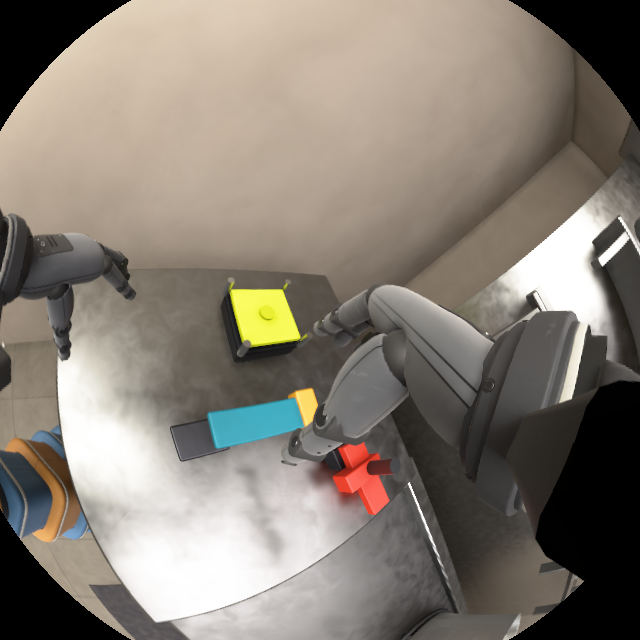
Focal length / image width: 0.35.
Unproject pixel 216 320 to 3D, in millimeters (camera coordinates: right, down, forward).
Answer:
(-248, 1, 498)

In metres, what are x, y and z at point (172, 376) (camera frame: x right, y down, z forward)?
(-0.297, 0.114, 0.374)

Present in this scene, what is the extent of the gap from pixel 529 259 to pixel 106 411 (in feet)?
5.171

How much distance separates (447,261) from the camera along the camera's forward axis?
179.7 centimetres

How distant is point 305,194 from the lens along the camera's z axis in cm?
78.7

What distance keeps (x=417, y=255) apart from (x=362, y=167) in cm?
110.3

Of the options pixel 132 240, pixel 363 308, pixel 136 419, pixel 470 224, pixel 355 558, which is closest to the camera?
pixel 363 308

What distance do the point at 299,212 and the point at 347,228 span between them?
309 mm

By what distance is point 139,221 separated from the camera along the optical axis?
0.545 meters

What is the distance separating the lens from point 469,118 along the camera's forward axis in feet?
1.794

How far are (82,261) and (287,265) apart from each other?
3.573 ft

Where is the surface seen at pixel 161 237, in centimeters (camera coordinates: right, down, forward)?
(-59.6, -31.0, 65.6)

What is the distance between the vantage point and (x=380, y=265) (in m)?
1.577

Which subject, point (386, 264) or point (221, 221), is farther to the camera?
point (386, 264)

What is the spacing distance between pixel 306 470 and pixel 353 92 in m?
1.050

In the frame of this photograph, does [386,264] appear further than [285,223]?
Yes

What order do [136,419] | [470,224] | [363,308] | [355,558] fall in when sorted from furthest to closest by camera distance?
[470,224], [355,558], [136,419], [363,308]

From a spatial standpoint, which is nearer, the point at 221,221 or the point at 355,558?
the point at 355,558

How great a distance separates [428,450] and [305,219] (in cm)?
155.7

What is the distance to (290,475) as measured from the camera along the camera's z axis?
39.9 centimetres

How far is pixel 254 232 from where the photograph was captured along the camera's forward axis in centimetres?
86.6

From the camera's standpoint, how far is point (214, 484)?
30.8 cm

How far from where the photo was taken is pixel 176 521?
0.222 meters
